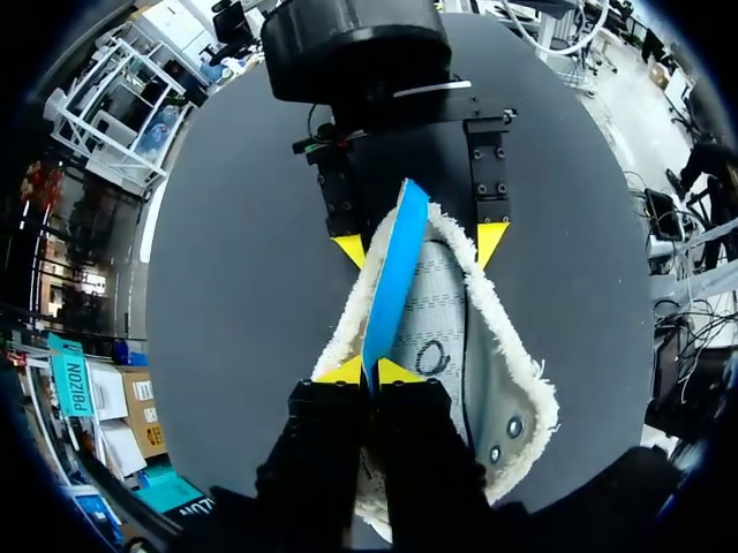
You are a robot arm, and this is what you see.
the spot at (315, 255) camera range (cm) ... 20
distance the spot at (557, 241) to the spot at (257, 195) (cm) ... 29
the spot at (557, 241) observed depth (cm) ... 15
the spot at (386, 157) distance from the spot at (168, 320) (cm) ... 35
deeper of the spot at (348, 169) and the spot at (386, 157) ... spot at (386, 157)
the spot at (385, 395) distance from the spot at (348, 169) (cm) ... 13
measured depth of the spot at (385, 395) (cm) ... 7
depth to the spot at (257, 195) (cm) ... 24
